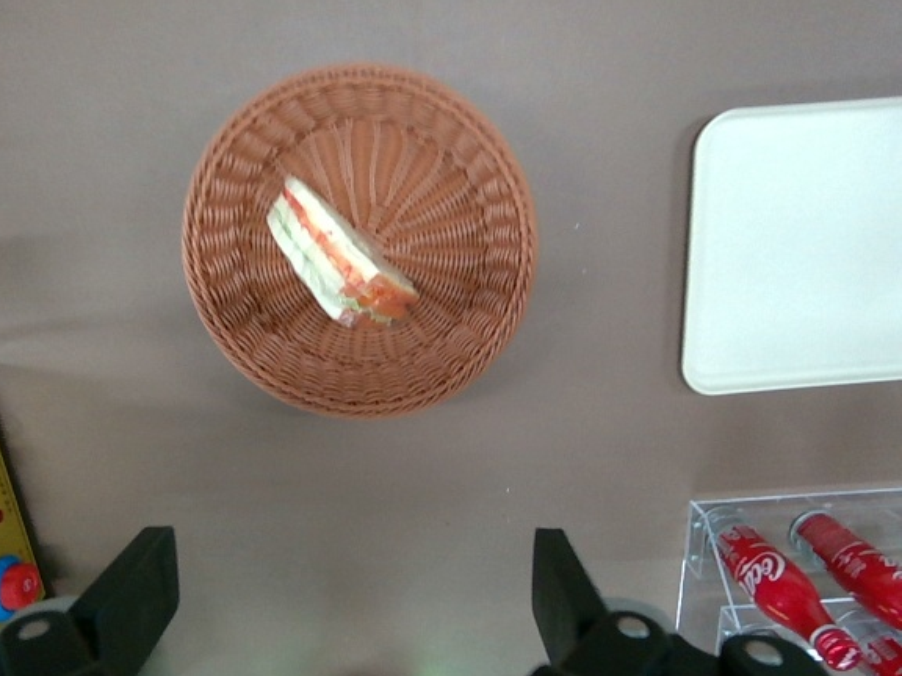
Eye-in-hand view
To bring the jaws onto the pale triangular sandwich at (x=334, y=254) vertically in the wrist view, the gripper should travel 6.9 cm up.
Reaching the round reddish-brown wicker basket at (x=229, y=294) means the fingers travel 14.0 cm left, 3.2 cm up and 38.2 cm forward.
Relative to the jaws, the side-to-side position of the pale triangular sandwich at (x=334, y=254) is 3.9 cm left.
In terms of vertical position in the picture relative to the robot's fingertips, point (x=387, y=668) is further down.
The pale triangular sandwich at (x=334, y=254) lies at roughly 45.4 cm from the camera.
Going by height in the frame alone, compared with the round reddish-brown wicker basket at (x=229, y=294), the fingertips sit lower.
